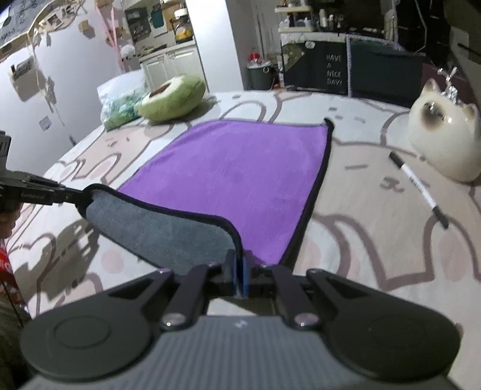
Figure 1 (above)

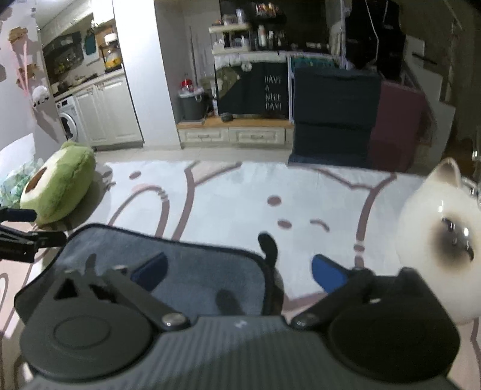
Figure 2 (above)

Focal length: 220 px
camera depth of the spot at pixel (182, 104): 1861 millimetres
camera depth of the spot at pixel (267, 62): 1482 millimetres
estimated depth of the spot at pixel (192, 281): 207 millimetres
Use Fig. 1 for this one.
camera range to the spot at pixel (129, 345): 42 millimetres
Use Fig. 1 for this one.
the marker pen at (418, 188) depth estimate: 227 millimetres
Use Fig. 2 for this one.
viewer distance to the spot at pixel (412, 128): 1210 millimetres
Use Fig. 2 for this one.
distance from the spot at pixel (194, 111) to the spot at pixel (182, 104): 133 millimetres
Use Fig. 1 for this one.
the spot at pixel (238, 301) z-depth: 179 millimetres
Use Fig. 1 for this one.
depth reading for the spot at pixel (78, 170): 452 millimetres
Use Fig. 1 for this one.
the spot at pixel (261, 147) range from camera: 339 millimetres
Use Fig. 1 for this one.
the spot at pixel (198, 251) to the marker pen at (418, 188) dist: 282 millimetres
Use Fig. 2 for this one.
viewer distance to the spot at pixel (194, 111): 1885 millimetres
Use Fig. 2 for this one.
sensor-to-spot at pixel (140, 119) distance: 1938 millimetres
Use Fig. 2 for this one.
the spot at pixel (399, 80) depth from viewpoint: 1178 millimetres
